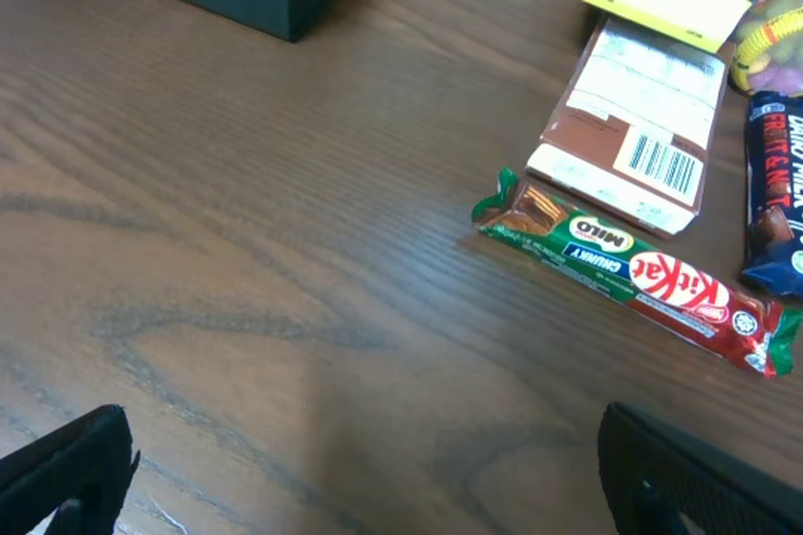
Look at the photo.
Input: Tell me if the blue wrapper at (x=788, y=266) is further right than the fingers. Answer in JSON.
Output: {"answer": true}
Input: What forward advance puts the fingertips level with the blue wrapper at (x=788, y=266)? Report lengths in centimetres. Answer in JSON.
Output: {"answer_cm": 12}
